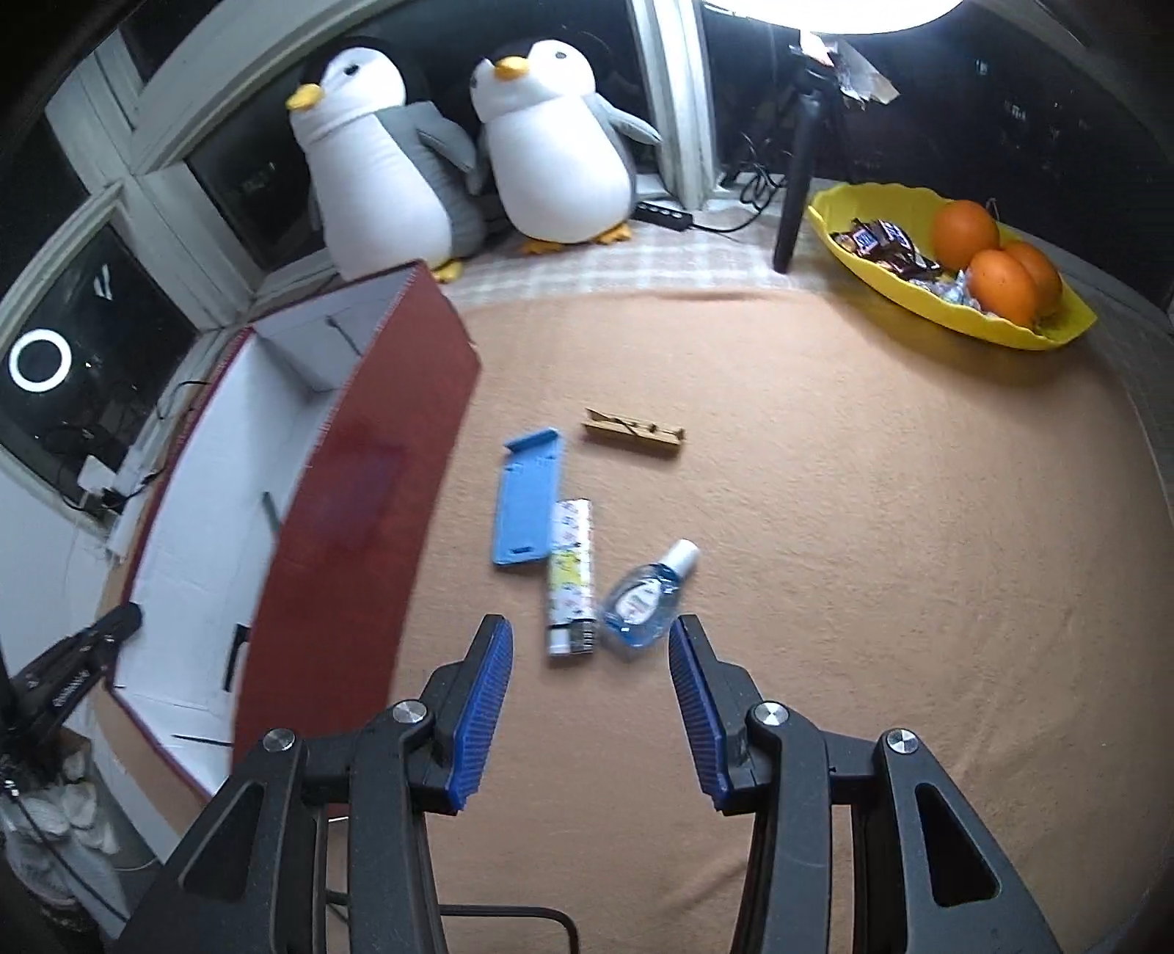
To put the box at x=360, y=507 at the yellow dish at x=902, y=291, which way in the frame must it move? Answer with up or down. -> up
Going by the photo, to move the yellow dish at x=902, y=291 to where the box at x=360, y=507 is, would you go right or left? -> left
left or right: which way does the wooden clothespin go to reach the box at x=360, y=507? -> left
